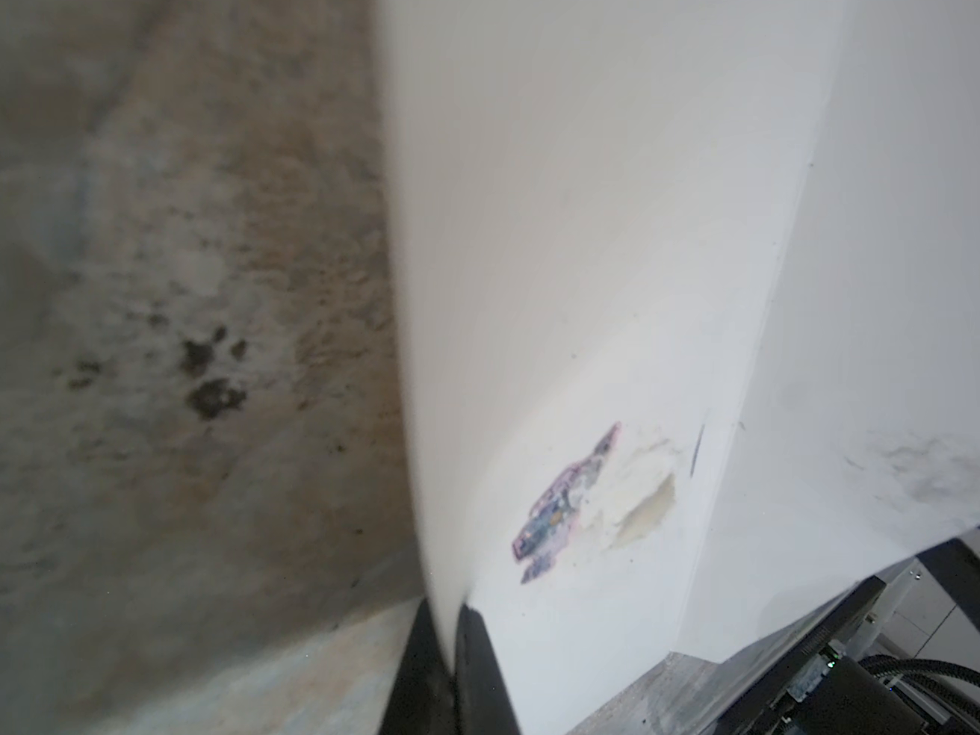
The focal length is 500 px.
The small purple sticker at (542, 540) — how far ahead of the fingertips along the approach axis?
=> 19 millimeters
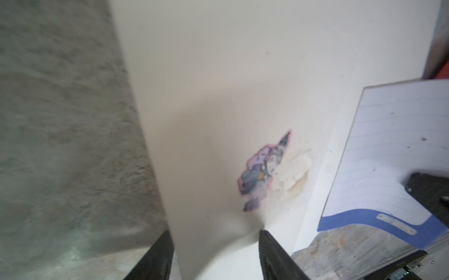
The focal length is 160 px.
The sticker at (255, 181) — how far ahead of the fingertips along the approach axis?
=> 13 millimeters
